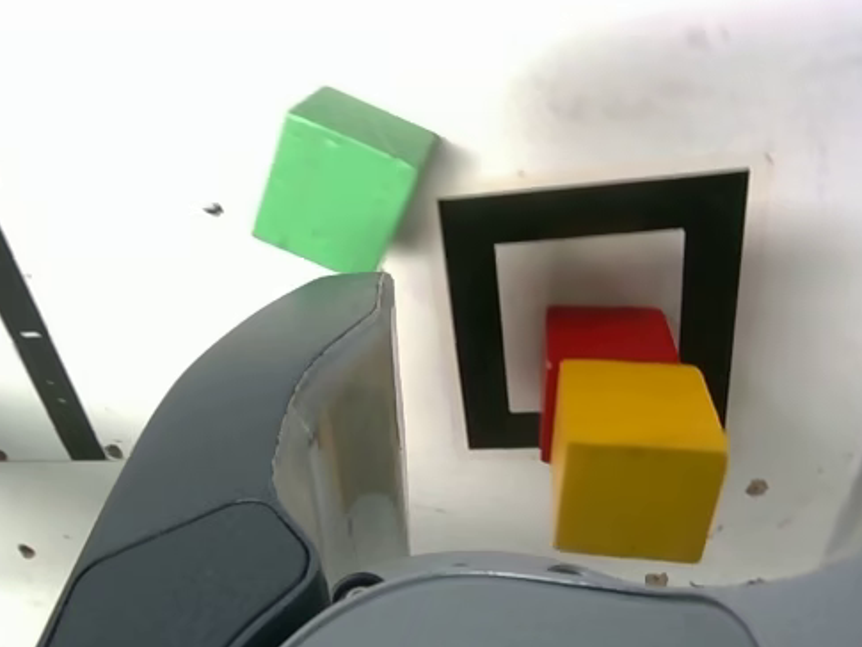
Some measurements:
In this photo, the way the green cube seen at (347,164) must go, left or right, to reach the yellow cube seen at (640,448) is right.
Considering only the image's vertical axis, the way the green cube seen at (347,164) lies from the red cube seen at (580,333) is up.
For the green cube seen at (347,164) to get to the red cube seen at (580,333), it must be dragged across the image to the right.
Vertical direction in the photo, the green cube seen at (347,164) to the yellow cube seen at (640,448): down.
